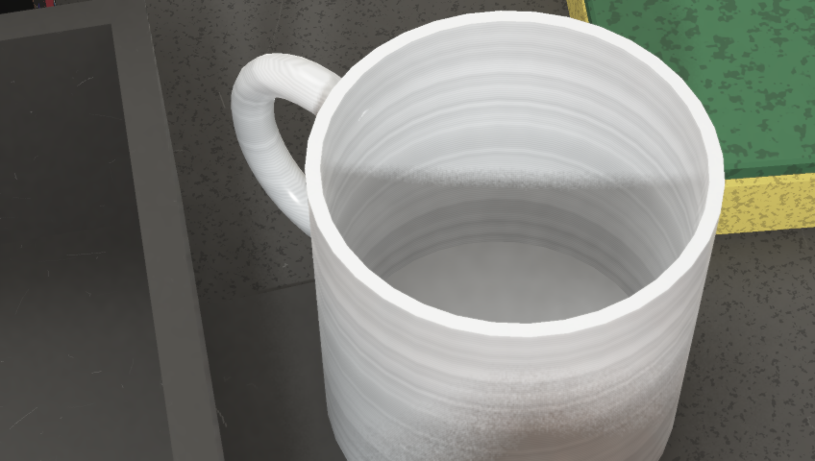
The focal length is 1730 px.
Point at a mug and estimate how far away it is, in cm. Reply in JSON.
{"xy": [497, 228], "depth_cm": 43.0}
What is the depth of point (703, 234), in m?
0.336
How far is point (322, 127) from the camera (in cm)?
35.3
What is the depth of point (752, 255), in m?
0.438
